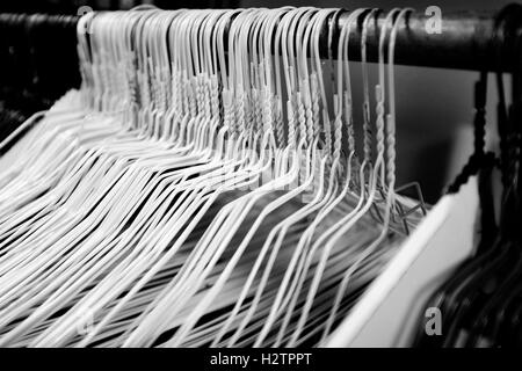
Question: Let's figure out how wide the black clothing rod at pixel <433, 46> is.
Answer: ~3.3cm

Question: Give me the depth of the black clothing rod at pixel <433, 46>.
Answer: ~48.6cm

